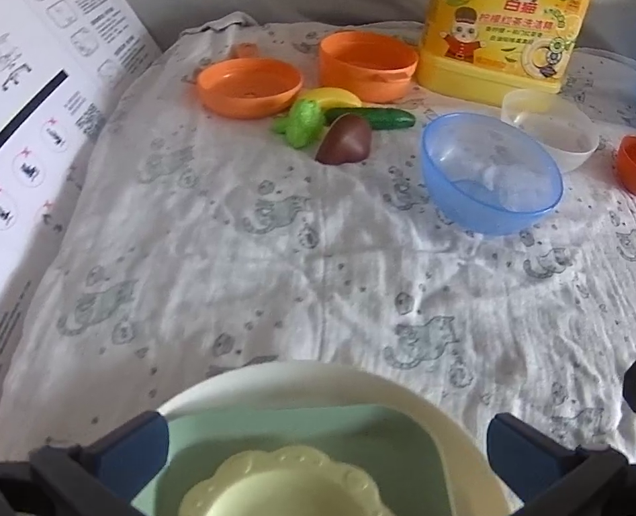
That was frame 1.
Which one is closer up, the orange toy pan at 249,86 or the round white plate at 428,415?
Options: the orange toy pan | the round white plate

the round white plate

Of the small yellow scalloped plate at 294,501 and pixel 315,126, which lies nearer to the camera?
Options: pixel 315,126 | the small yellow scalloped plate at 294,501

the small yellow scalloped plate at 294,501

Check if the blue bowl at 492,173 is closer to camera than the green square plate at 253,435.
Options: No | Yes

No

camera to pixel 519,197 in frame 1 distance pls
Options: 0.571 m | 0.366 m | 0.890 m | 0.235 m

0.366 m

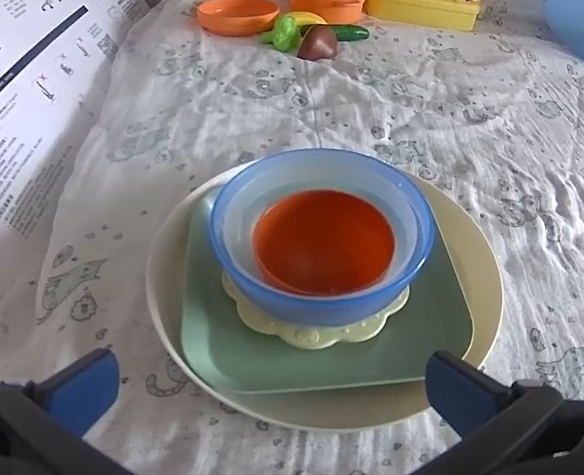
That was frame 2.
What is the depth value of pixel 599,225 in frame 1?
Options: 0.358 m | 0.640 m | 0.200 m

0.358 m

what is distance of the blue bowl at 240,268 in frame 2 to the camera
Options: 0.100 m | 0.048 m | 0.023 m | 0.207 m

0.207 m

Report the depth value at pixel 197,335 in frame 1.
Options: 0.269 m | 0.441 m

0.269 m

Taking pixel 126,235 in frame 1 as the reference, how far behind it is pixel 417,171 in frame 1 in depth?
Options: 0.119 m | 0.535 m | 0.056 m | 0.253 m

0.056 m

